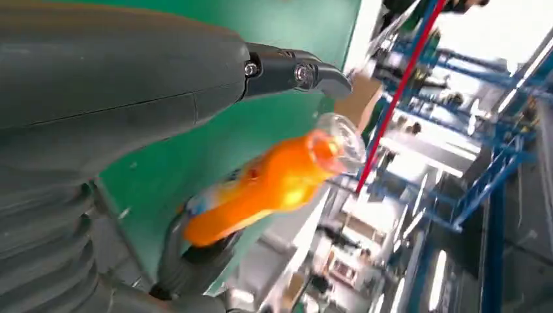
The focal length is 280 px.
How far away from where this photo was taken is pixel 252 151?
0.628 metres

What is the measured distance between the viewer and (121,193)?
35.5 centimetres

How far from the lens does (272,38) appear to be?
482mm

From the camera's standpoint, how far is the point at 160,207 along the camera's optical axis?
0.431 m

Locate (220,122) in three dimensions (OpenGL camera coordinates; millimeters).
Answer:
(-103, 61, -477)

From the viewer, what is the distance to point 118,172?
0.338 metres

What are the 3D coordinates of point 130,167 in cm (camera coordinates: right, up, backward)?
(-19.0, -1.2, -35.2)

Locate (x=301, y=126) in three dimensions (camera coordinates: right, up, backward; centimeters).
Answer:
(6.1, 9.2, -82.9)

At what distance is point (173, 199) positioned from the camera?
1.477 feet

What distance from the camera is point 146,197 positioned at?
397 millimetres

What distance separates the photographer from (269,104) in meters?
0.604

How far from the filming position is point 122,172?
0.343 metres
